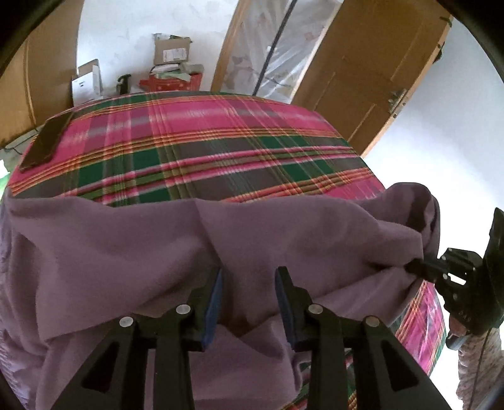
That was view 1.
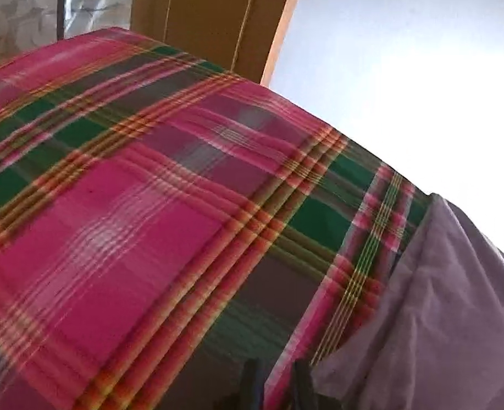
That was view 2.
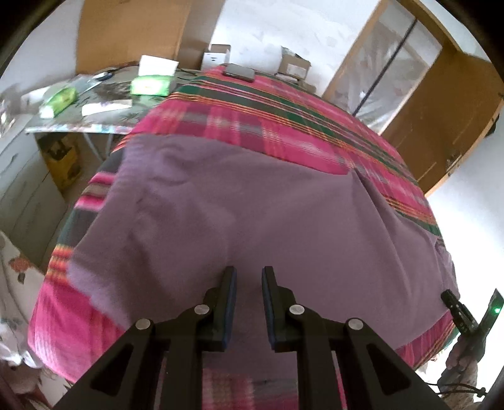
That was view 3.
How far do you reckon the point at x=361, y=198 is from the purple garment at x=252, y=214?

0.159m

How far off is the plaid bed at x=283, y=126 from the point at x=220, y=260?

0.253m

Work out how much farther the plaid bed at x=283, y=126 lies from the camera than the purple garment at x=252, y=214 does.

0.136m

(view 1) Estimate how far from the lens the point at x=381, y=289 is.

0.142m

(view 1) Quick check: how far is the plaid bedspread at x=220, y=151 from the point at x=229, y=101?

0.192m

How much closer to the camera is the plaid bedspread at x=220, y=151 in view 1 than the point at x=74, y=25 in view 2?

1.078m

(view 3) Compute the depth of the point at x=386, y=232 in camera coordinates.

0.199m

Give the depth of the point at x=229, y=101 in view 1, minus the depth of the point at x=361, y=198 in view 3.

0.144m

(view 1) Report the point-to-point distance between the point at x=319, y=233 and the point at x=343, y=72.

1.444m

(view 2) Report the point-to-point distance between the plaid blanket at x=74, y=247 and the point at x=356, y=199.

0.195m

